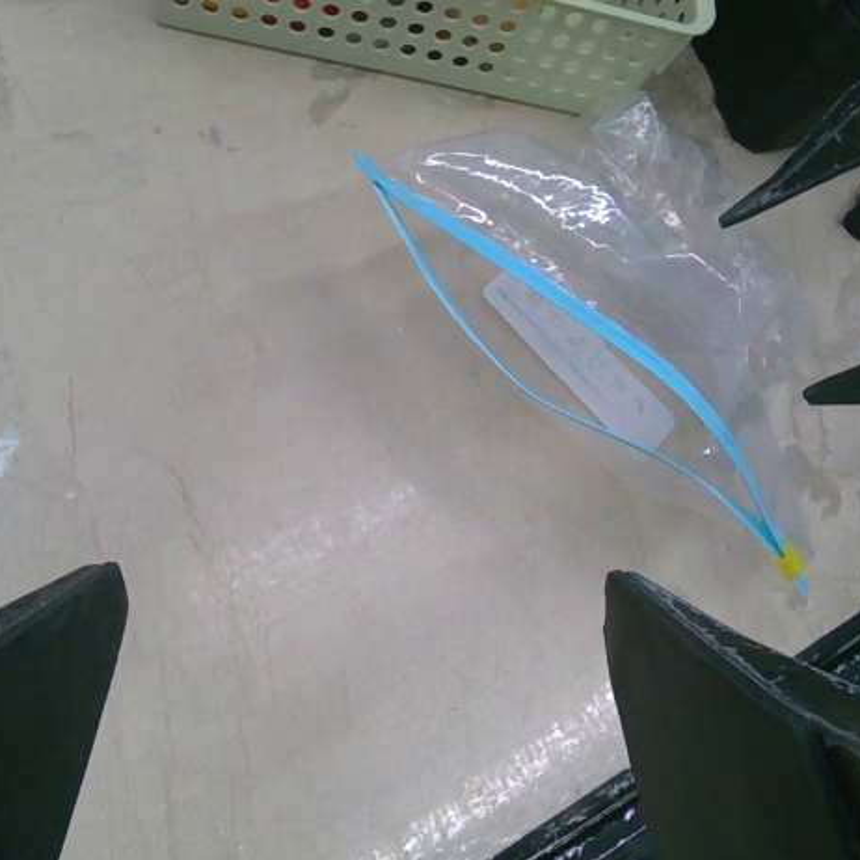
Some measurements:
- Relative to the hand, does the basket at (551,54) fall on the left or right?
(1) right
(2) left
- 1
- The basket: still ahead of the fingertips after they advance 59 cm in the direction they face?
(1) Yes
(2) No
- 2
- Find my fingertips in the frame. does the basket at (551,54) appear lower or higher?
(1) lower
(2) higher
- 2
